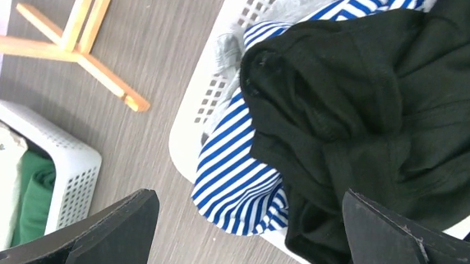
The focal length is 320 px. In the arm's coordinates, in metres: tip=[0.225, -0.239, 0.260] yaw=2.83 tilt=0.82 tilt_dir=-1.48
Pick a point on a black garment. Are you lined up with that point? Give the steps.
Black garment: at (392, 106)
Going straight down, the gripper lands at: (301, 162)
Gap right in the image ~ 0.060 m
Gap up in the image ~ 0.041 m
Image right, in the arm's axes = (cos(yaw), sin(yaw)) = (cos(2.83), sin(2.83)) = (-0.952, 0.307)
Image up, in the arm's axes = (-sin(yaw), cos(yaw)) = (-0.307, -0.952)
Move = gap right * image right + gap up * image up = 0.060 * (-0.952, 0.307) + 0.041 * (-0.307, -0.952) = (-0.070, -0.021) m
New position = tip + move = (0.225, -0.239) + (-0.070, -0.021) = (0.155, -0.260) m
Length of the move = sqrt((-0.070)**2 + (-0.021)**2) = 0.073 m
Lined up (within 0.02 m)? 0.073 >= 0.02, so no
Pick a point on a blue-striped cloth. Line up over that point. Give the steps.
Blue-striped cloth: at (238, 194)
Going straight down, the gripper lands at: (301, 162)
Gap right in the image ~ -0.061 m
Gap up in the image ~ -0.035 m
Image right, in the arm's axes = (cos(yaw), sin(yaw)) = (cos(2.83), sin(2.83)) = (-0.952, 0.307)
Image up, in the arm's axes = (-sin(yaw), cos(yaw)) = (-0.307, -0.952)
Move = gap right * image right + gap up * image up = -0.061 * (-0.952, 0.307) + (-0.035) * (-0.307, -0.952) = (0.069, 0.015) m
New position = tip + move = (0.225, -0.239) + (0.069, 0.015) = (0.294, -0.224) m
Length of the move = sqrt(0.069**2 + 0.015**2) = 0.071 m
Lined up before moving (within 0.02 m)? 0.071 >= 0.02, so no
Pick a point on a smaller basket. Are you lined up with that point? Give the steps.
Smaller basket: at (76, 161)
Going straight down, the gripper lands at: (301, 162)
Gap right in the image ~ -0.331 m
Gap up in the image ~ -0.031 m
Image right, in the arm's axes = (cos(yaw), sin(yaw)) = (cos(2.83), sin(2.83)) = (-0.952, 0.307)
Image up, in the arm's axes = (-sin(yaw), cos(yaw)) = (-0.307, -0.952)
Move = gap right * image right + gap up * image up = -0.331 * (-0.952, 0.307) + (-0.031) * (-0.307, -0.952) = (0.325, -0.072) m
New position = tip + move = (0.225, -0.239) + (0.325, -0.072) = (0.550, -0.311) m
Length of the move = sqrt(0.325**2 + (-0.072)**2) = 0.333 m
Lined up (within 0.02 m)? 0.333 >= 0.02, so no
